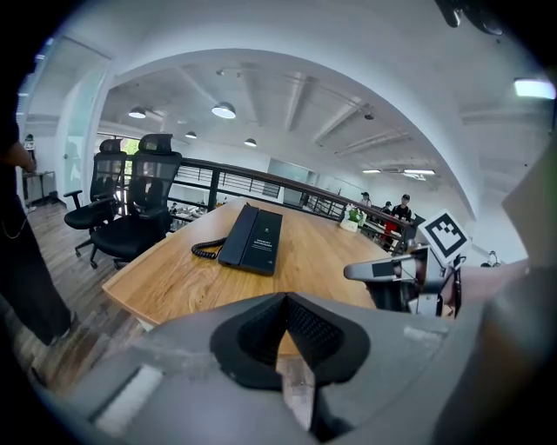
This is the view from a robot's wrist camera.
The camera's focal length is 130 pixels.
Question: I want the one farther from the camera, the point at 374,157 or the point at 319,323.
1: the point at 374,157 2: the point at 319,323
Answer: 1

Question: How much farther into the scene does the point at 325,106 lie than the point at 201,284?
1: 0.61 meters 2: 1.30 meters 3: 2.74 meters
Answer: 3

Question: How far off is the point at 288,132 from whoever took this picture?
1: 4.98 meters 2: 10.11 meters 3: 20.51 meters
Answer: 1

Question: closer to camera: the point at 280,191 or the point at 298,231?
1: the point at 298,231 2: the point at 280,191
Answer: 1

